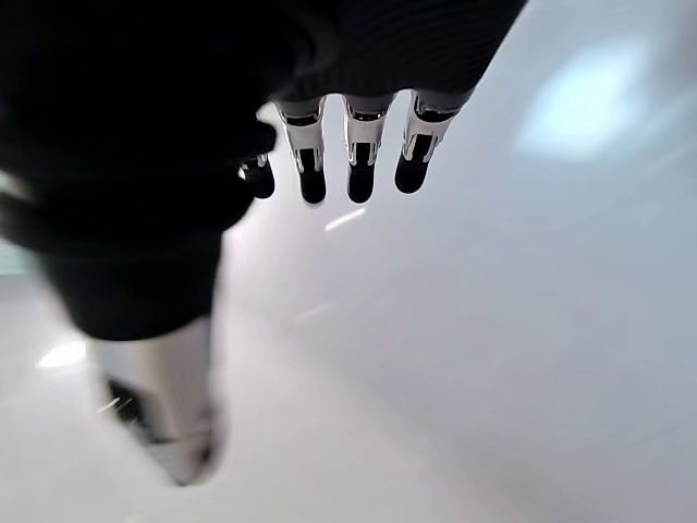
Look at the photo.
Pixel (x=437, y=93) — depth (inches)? ~3.9 in
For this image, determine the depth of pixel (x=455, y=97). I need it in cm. ~10.3 cm
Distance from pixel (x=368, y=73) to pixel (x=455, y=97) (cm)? ~3.2 cm
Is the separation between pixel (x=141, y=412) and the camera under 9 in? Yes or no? Yes
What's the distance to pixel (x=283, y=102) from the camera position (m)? ~0.110 m
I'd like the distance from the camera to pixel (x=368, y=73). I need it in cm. ~8.7 cm
